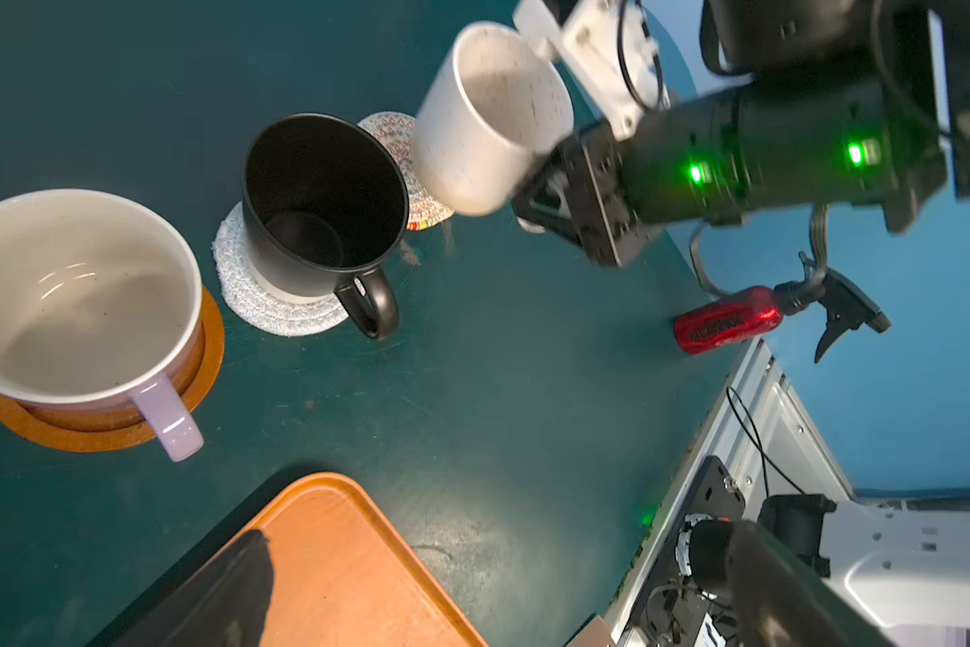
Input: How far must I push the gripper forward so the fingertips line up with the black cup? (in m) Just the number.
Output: 0.240
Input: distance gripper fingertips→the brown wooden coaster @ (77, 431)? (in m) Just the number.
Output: 0.265
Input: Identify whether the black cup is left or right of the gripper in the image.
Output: left
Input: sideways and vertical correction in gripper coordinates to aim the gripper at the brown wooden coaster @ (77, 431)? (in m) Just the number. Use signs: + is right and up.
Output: (-0.220, -0.084)
